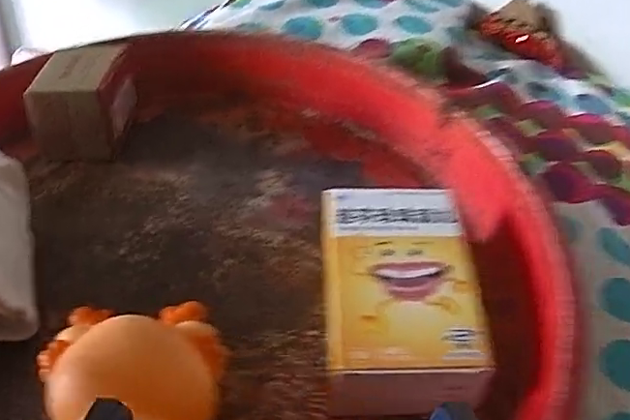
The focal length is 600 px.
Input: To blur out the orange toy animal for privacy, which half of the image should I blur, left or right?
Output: Left
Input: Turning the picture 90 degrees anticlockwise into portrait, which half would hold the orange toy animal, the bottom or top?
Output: Bottom
